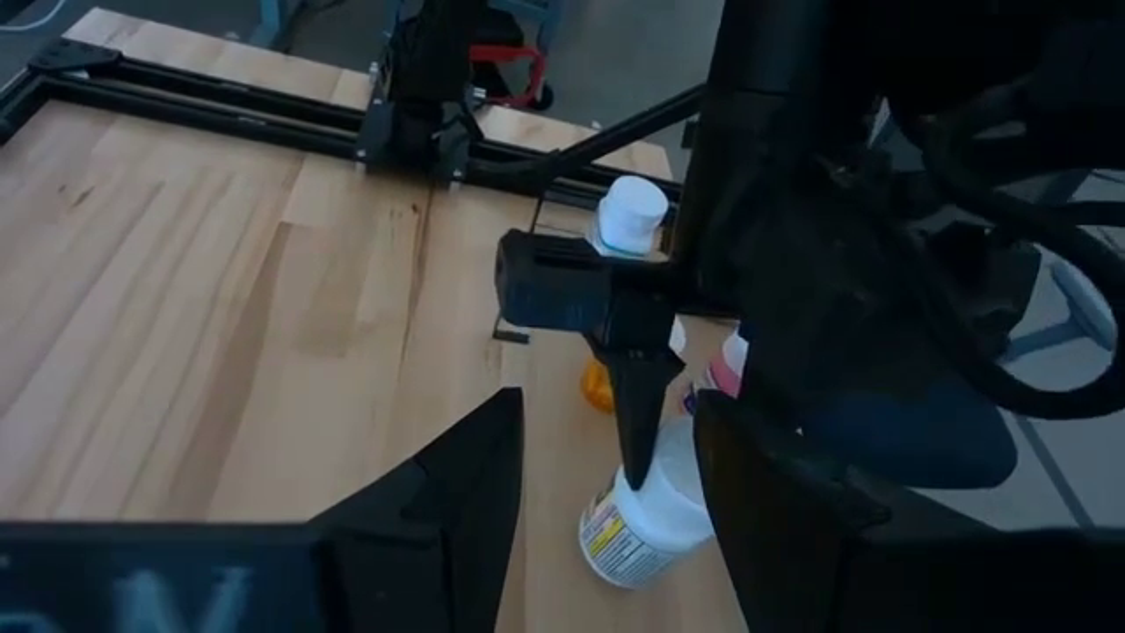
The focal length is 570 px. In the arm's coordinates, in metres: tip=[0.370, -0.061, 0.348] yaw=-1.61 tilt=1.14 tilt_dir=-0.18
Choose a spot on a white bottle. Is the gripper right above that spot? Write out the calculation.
White bottle: at (642, 526)
Spot straight below the gripper: below the image
Gap right in the image ≈ 0.062 m
Gap up in the image ≈ 0.043 m
Image right, in the arm's axes = (cos(yaw), sin(yaw)) = (cos(-1.61), sin(-1.61)) = (-0.039, -0.999)
Image up, in the arm's axes = (-sin(yaw), cos(yaw)) = (0.999, -0.039)
Move = gap right · image right + gap up · image up = 0.062 · (-0.039, -0.999) + 0.043 · (0.999, -0.039) = (0.041, -0.064) m
New position = tip + move = (0.370, -0.061) + (0.041, -0.064) = (0.411, -0.125) m
Length of the move = √(0.041² + (-0.064)²) = 0.076 m
Lined up (within 0.02 m)? 0.076 ≥ 0.02, so no
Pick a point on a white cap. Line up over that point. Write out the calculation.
White cap: at (635, 203)
Spot straight below the gripper: below the image
Gap right in the image ≈ 0.071 m
Gap up in the image ≈ 0.260 m
Image right, in the arm's axes = (cos(yaw), sin(yaw)) = (cos(-1.61), sin(-1.61)) = (-0.039, -0.999)
Image up, in the arm's axes = (-sin(yaw), cos(yaw)) = (0.999, -0.039)
Move = gap right · image right + gap up · image up = 0.071 · (-0.039, -0.999) + 0.260 · (0.999, -0.039) = (0.257, -0.081) m
New position = tip + move = (0.370, -0.061) + (0.257, -0.081) = (0.627, -0.142) m
Length of the move = √(0.257² + (-0.081)²) = 0.269 m
Lined up to begin with (within 0.02 m)? 0.269 ≥ 0.02, so no
